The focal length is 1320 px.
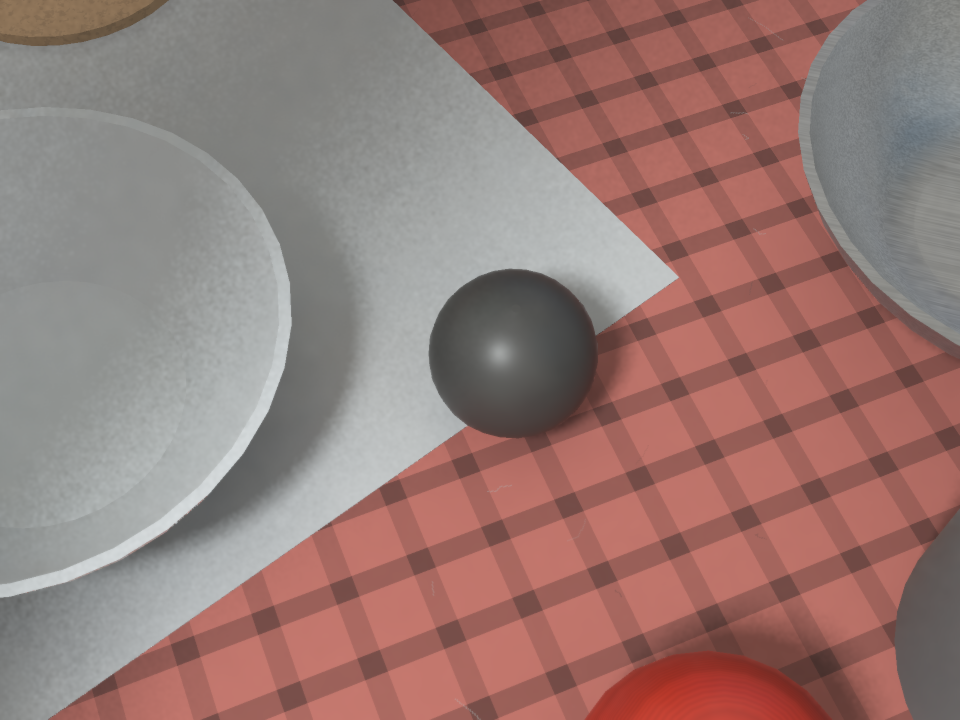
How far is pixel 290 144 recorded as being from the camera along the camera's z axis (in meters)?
0.394

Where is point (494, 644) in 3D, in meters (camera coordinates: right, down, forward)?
(0.004, 0.069, 0.319)

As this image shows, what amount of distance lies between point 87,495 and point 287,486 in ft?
0.163

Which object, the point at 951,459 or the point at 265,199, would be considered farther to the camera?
the point at 265,199

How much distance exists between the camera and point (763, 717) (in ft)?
0.841

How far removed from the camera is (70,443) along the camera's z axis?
1.114ft

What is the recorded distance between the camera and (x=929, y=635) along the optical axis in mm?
294

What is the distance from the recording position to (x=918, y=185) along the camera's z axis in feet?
1.260

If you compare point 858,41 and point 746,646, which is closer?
point 746,646

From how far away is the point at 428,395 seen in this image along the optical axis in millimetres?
352

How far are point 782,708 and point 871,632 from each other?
0.233 ft

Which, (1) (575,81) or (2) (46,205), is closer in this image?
(2) (46,205)

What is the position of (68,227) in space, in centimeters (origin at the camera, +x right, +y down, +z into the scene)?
(-11.3, -3.6, 36.1)

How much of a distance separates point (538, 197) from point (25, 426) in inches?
6.12

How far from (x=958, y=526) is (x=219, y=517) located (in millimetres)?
176

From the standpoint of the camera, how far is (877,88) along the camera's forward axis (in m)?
0.380

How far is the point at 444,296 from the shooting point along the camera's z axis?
1.207ft
